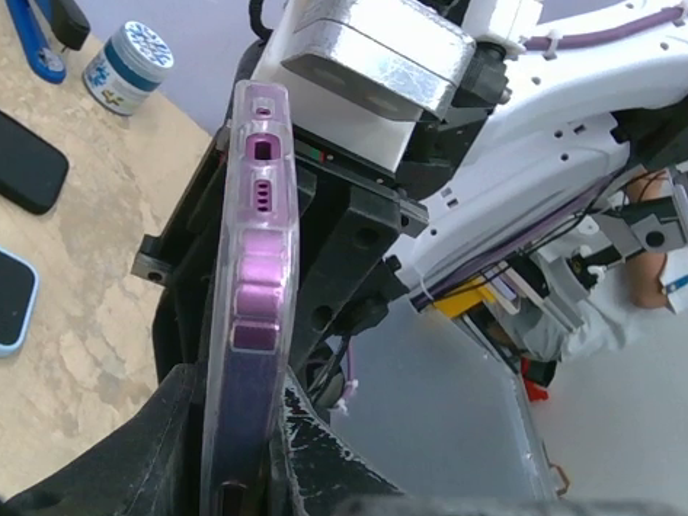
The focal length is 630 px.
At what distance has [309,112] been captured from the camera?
0.201m

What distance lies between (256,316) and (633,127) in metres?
0.445

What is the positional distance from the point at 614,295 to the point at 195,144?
1.409 meters

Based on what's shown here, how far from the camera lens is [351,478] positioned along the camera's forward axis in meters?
0.080

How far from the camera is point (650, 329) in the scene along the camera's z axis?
185.9 centimetres

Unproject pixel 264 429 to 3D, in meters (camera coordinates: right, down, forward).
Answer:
(-0.012, 0.026, 0.092)

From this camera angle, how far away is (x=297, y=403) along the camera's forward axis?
11.2cm

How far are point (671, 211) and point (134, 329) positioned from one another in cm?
73.5

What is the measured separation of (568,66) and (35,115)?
416mm

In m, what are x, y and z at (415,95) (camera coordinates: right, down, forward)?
(0.018, -0.042, 0.164)

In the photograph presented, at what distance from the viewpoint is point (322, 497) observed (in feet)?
0.238

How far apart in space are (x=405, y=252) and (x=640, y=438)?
2.429m

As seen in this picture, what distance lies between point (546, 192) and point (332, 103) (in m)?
0.331

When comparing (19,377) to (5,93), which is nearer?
(19,377)

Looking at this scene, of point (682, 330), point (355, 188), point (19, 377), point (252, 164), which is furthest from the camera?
point (682, 330)

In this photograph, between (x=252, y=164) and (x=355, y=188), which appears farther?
(x=355, y=188)

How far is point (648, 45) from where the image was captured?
388 mm

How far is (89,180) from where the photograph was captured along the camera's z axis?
520 millimetres

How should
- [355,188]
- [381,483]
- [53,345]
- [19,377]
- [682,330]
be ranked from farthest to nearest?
1. [682,330]
2. [53,345]
3. [19,377]
4. [355,188]
5. [381,483]

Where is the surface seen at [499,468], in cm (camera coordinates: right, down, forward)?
(19.6, 27.1, 82.3)

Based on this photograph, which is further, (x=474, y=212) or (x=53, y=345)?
(x=474, y=212)

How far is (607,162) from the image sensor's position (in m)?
0.477

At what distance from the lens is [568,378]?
286.4 centimetres
